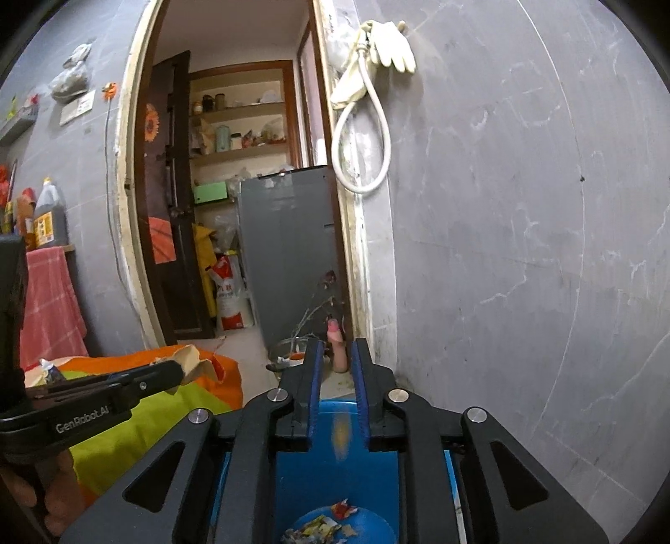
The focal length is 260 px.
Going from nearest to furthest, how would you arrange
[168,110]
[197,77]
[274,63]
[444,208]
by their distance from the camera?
1. [444,208]
2. [168,110]
3. [197,77]
4. [274,63]

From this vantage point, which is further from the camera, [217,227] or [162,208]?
[217,227]

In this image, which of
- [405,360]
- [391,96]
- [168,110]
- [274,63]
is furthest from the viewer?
[274,63]

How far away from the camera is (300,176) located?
3.479 ft

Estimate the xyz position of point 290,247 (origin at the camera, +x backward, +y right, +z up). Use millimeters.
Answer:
(-1107, -184, 140)

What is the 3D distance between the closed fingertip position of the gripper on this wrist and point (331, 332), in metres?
0.929

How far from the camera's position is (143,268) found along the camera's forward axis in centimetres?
65.1

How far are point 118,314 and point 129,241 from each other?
0.781 ft

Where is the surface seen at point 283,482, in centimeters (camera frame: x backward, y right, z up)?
(-30.9, -7.8, -32.2)

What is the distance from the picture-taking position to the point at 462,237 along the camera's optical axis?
50.2 cm

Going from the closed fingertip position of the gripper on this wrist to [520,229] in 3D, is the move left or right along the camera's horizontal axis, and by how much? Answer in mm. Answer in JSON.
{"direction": "right", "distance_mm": 320}

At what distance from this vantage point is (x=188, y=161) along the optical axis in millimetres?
1340

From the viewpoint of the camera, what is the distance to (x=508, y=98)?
279mm

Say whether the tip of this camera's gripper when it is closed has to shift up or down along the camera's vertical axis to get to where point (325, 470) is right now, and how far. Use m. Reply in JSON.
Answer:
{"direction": "down", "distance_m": 0.278}

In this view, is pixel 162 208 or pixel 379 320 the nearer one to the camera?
pixel 379 320

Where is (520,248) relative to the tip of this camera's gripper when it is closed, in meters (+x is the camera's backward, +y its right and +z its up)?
(-0.228, 0.324, 0.090)

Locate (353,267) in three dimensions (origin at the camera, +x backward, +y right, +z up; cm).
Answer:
(-81.5, 6.6, 3.7)

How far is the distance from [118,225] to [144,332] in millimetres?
346

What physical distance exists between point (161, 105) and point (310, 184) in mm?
1218

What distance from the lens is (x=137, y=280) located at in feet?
2.035

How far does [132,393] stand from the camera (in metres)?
0.093

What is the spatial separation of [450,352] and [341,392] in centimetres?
48.9

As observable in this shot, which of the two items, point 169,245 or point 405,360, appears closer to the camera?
point 405,360

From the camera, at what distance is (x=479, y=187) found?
0.421 metres

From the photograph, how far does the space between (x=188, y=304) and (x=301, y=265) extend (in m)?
0.832

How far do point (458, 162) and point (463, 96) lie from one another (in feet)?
0.487

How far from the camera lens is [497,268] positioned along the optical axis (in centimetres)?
42.0
